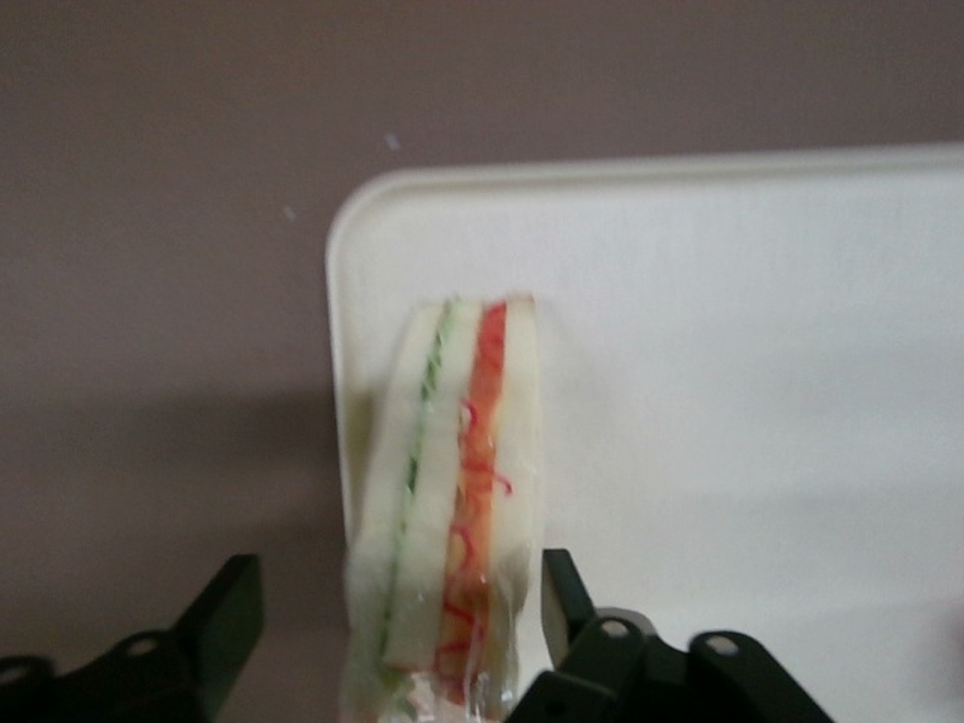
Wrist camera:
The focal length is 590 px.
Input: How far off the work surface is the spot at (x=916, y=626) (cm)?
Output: 0.0cm
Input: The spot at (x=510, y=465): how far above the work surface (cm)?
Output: 7.5cm
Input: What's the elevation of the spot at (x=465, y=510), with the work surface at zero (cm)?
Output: 8.6cm
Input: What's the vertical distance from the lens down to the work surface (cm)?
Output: 24.3cm
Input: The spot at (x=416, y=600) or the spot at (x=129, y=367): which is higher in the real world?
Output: the spot at (x=416, y=600)
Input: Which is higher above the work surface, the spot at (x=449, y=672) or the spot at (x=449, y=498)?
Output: the spot at (x=449, y=672)
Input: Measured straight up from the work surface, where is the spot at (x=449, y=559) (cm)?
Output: 9.6cm
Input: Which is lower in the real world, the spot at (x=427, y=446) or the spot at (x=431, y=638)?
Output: the spot at (x=427, y=446)
